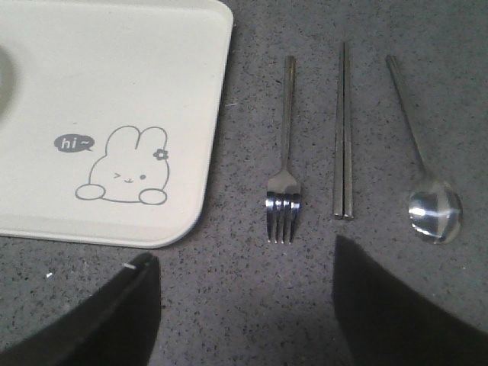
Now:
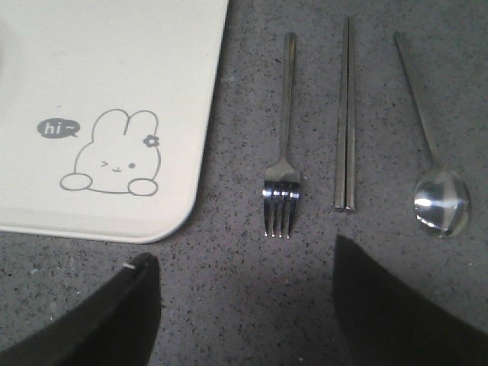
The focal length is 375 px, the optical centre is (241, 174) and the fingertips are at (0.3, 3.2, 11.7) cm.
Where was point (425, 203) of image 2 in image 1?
[419, 213]
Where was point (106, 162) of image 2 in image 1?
[118, 174]
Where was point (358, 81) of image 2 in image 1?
[353, 99]
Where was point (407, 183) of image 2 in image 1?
[402, 193]
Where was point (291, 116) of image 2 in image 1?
[292, 132]
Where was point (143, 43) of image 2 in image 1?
[153, 66]
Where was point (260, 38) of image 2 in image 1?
[261, 61]
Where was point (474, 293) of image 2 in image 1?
[468, 296]
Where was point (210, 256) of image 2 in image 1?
[216, 261]
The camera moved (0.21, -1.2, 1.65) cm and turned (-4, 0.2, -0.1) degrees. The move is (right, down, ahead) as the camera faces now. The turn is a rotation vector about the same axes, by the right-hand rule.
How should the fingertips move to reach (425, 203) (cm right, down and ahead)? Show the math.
Same point in image 1: (419, 213)
Lens distortion: small, but the parallax is too slight for a reliable depth
Depth ≈ 25.4 cm
Right of the camera ≈ 12.3 cm
Down from the camera ≈ 2.0 cm
Offset = (right, down, depth) - fingertips = (12.3, 2.0, 25.4) - (0.3, 3.2, 11.7) = (12.0, -1.2, 13.7) cm
Between the fingers? no
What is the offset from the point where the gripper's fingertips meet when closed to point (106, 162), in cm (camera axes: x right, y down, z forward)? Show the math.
Same point in image 1: (118, 174)
Lens distortion: small, but the parallax is too slight for a reliable depth
Depth ≈ 26.9 cm
Right of the camera = (x - centre x) × depth / focal length = (106 - 241) × 26.9 / 375 = -9.7 cm
Down from the camera = (y - centre y) × depth / focal length = (162 - 174) × 26.9 / 375 = -0.9 cm
Offset = (right, down, depth) - fingertips = (-9.7, -0.9, 26.9) - (0.3, 3.2, 11.7) = (-10.0, -4.1, 15.2) cm
Between the fingers? no
